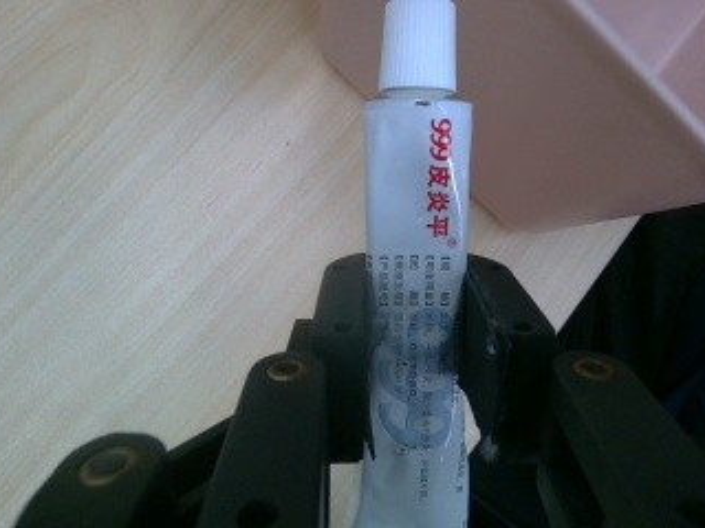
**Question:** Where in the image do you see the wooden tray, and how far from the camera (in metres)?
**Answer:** Wooden tray not found.

**Question:** Find the distance between the point at (137, 287) and the camera. Use metres. Digits only.
**Answer:** 0.202

**Question:** Give a pixel on the tube, and its distance along the optical axis in metres.
**Answer:** (415, 265), 0.095 m

